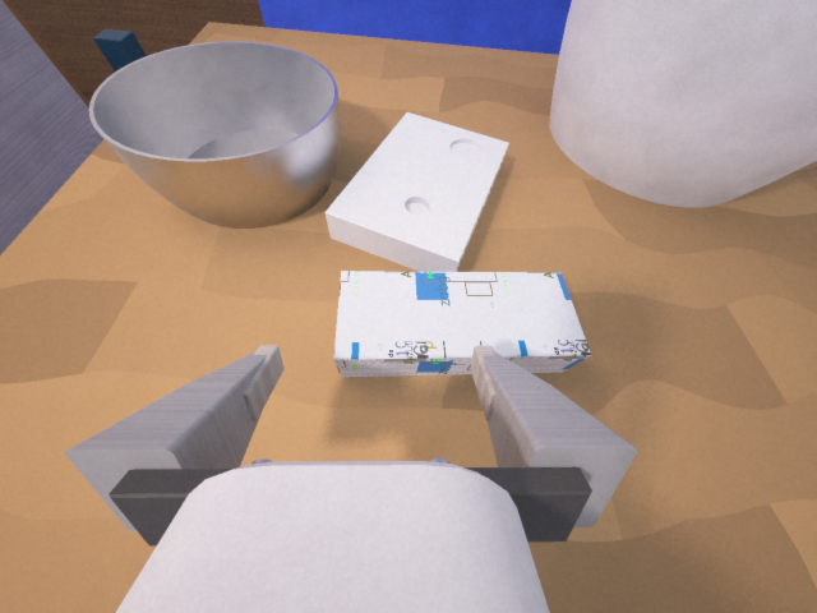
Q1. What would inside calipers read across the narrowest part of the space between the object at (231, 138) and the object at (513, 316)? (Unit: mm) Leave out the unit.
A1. 68

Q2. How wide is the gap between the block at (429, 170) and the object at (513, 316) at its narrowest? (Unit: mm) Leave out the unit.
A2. 11

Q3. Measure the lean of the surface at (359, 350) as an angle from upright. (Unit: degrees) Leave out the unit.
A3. 89

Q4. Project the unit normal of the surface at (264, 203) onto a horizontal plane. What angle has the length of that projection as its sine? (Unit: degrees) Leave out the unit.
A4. 78

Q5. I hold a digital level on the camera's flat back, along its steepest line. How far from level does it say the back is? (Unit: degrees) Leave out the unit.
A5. 30

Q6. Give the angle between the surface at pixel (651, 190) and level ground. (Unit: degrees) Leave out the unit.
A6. 71

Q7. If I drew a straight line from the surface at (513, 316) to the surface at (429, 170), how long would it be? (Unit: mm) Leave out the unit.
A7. 126

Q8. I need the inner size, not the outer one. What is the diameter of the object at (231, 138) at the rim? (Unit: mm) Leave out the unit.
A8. 135

